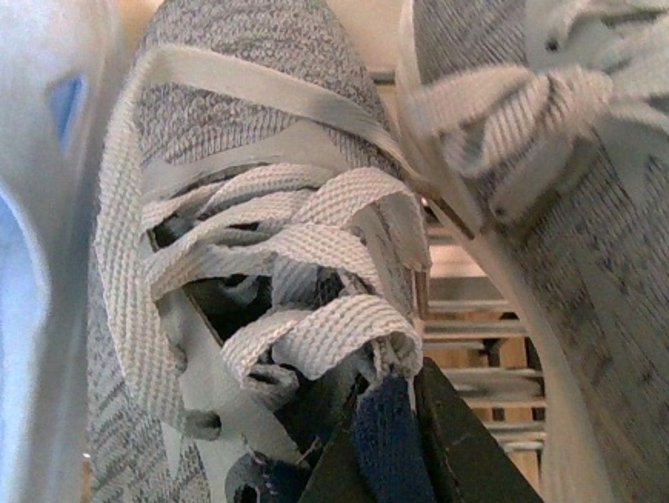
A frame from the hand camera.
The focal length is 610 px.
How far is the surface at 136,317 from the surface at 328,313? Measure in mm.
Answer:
Approximately 32mm.
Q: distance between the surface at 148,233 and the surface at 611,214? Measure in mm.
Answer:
About 85mm apart.
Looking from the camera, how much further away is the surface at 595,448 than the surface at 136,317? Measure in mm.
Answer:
Roughly 32mm farther from the camera.
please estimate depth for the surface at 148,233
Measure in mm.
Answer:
104mm from the camera.
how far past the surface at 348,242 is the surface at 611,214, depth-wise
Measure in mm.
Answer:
22mm.
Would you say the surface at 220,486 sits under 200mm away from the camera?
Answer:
Yes
